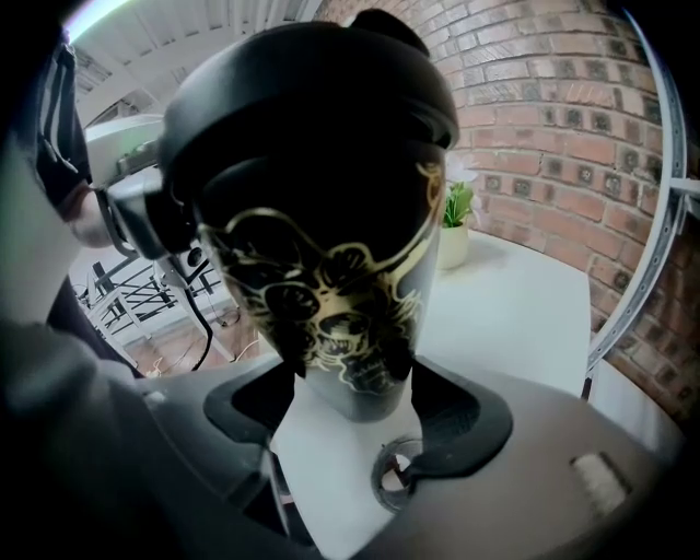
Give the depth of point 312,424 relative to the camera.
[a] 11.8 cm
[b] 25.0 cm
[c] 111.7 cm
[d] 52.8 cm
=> a
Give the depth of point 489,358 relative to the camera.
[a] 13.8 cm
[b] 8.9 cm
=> a
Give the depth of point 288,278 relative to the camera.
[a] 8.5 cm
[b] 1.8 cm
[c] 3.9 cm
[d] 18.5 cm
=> c
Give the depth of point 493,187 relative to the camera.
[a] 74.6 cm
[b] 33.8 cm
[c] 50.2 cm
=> b
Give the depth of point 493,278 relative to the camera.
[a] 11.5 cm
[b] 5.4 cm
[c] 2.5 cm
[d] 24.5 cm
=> d
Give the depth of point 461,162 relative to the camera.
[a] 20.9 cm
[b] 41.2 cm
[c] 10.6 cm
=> a
